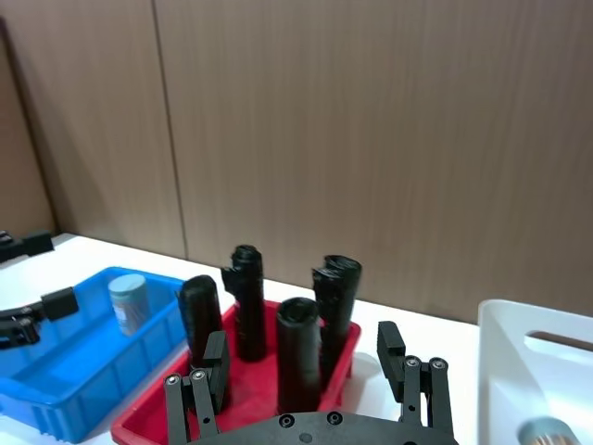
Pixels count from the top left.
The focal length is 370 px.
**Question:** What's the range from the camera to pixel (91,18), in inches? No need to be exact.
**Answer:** The depth is 26 inches.

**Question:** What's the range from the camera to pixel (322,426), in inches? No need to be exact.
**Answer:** The depth is 4 inches.

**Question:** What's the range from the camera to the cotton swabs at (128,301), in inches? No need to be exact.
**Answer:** The depth is 20 inches.

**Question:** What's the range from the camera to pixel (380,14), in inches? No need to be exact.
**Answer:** The depth is 19 inches.

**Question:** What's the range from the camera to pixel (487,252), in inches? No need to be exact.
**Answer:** The depth is 20 inches.

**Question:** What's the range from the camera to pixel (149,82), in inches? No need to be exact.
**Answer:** The depth is 26 inches.

